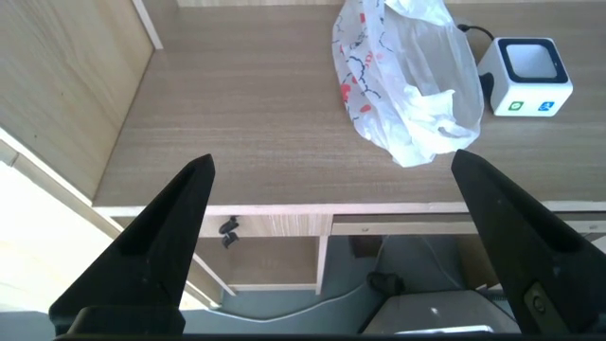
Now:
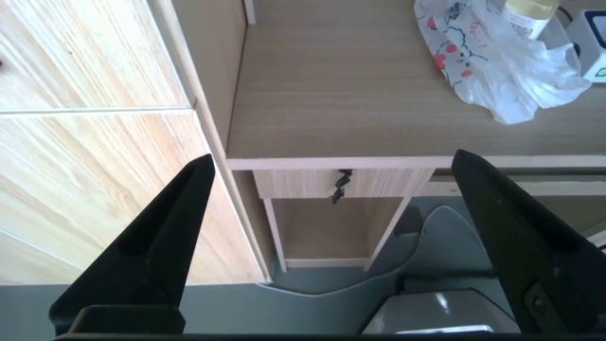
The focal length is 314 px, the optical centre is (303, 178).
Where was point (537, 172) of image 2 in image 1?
[453, 212]
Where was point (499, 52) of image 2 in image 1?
[387, 90]
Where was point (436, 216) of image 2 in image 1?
[395, 236]
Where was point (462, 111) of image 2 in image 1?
[361, 149]
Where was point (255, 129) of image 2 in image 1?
[132, 172]
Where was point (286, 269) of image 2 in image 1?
[235, 293]
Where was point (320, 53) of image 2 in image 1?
[224, 83]
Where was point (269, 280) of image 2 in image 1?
[215, 306]
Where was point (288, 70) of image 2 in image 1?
[185, 103]
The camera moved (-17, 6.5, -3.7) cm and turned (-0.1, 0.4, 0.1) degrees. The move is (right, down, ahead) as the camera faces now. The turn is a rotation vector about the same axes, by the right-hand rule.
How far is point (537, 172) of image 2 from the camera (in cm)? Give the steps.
Same point in image 1: (453, 212)
Lens distortion: small
With the camera's turn undone = (453, 212) rotated by (0.1, -0.4, -0.1) degrees = (450, 211)
Disparity in x = 450 - 537 = -87 px
Pixels from centre = 450 - 303 = 147 px
Depth = (focal length × move right - pixels from centre × move ahead) / disparity = (314 × (-17) - 147 × (-3.7)) / (-87) = (-5338 - (-543.9)) / (-87) = -4794.1 / (-87) = 55.1 cm
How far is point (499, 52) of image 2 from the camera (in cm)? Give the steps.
Same point in image 1: (387, 90)
Lens distortion: small
With the camera's turn undone = (387, 90) rotated by (0.1, -0.4, -0.1) degrees = (385, 89)
Disparity in x = 385 - 499 = -114 px
Pixels from centre = 385 - 303 = 82 px
Depth = (focal length × move right - pixels from centre × move ahead) / disparity = (314 × (-17) - 82 × (-3.7)) / (-114) = (-5338 - (-303.4)) / (-114) = -5034.6 / (-114) = 44.2 cm
